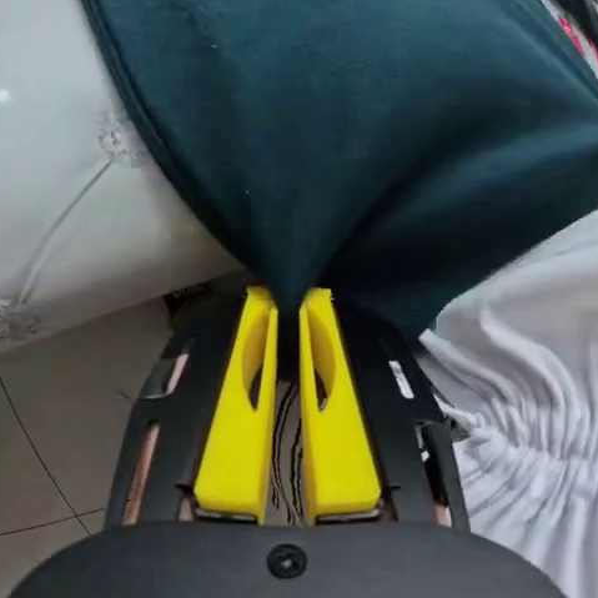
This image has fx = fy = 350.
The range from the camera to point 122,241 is 149 millimetres.
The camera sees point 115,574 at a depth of 42 millimetres.
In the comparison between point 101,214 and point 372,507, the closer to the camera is point 372,507.
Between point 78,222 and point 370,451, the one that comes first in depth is point 370,451.
